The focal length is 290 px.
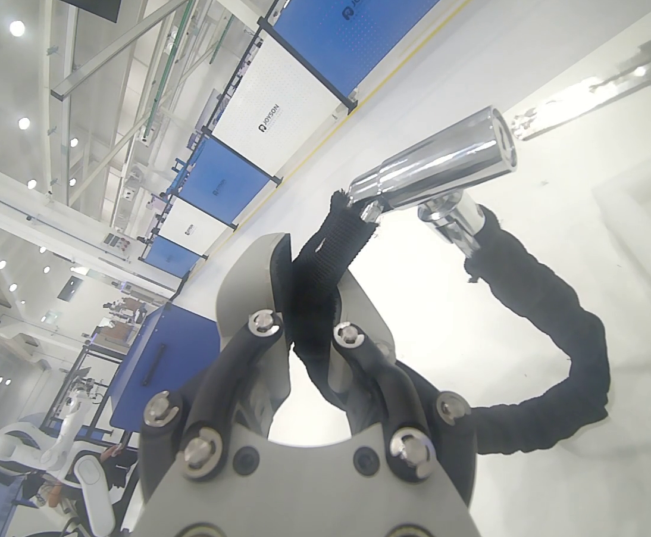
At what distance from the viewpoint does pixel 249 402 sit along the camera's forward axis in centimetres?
8.0

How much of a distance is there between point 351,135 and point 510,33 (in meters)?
1.439

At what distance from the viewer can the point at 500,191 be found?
1.289 ft

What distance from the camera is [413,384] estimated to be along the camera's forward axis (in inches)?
3.22

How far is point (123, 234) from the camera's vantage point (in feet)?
17.638

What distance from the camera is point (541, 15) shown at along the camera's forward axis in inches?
55.52

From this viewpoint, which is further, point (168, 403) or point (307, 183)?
point (307, 183)

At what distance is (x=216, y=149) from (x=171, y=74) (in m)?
1.814

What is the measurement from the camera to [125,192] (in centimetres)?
526.5

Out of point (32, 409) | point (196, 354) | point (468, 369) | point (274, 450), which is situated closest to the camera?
point (274, 450)

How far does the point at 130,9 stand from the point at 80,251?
389.5 cm

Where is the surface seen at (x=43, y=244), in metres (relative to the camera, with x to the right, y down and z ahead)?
(-4.793, -0.394, 4.382)

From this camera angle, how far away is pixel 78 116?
4313 millimetres

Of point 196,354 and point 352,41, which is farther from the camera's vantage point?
point 352,41

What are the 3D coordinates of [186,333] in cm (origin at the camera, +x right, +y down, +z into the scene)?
(-50.4, 23.7, 100.5)

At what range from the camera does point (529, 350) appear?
28.2cm

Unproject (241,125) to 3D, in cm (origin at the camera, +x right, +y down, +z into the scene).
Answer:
(-101.9, -174.1, 336.9)

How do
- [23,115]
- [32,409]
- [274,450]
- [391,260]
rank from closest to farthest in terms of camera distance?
[274,450]
[391,260]
[23,115]
[32,409]

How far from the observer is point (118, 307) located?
18.171ft

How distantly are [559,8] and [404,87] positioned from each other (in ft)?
3.715

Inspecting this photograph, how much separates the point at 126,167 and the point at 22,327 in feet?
12.435

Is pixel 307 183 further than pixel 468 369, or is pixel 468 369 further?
pixel 307 183

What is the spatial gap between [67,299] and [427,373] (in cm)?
749.5
